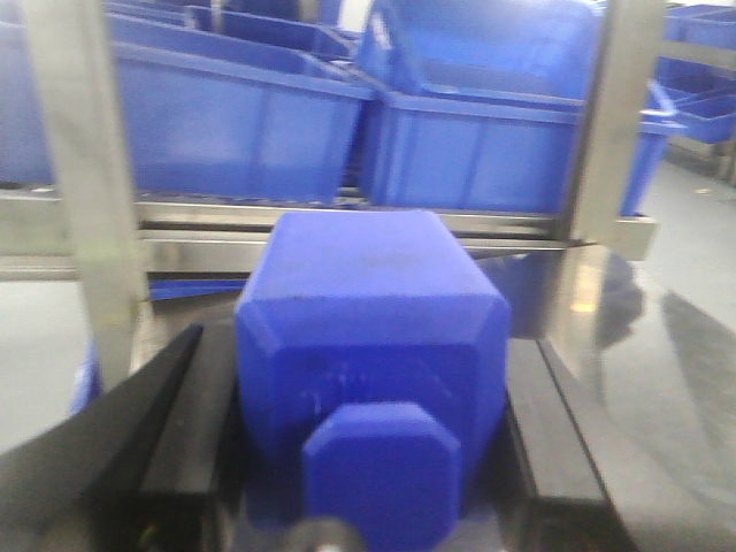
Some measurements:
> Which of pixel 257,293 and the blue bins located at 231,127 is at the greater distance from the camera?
The blue bins located at 231,127
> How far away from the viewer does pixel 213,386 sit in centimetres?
Around 9.4 centimetres
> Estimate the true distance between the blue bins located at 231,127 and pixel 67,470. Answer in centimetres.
Around 66.5 centimetres
